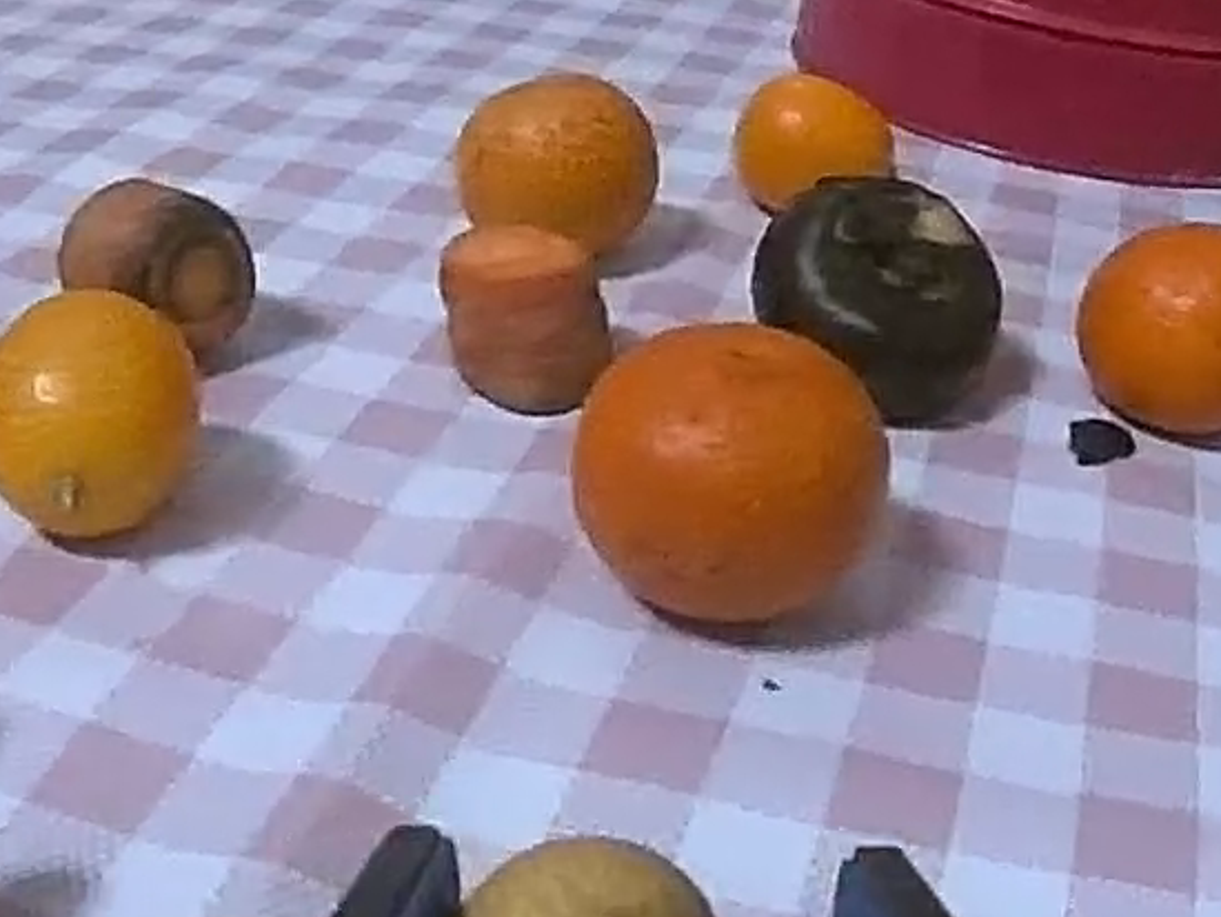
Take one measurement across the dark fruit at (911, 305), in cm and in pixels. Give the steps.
Real size ≈ 4.2 cm
Edge pixels: (786, 206), (985, 363)
Apparent size = √((985 − 786)² + (363 − 206)²) = 253 px
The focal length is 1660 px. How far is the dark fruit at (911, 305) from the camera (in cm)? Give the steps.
Depth = focal length × real size / apparent size = 1660 × 4.2 / 253 = 27.6 cm
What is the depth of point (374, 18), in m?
0.446
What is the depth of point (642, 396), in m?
0.211
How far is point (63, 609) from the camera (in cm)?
21.2
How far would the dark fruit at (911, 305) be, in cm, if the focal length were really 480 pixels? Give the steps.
Depth = focal length × real size / apparent size = 480 × 4.2 / 253 = 8.0 cm
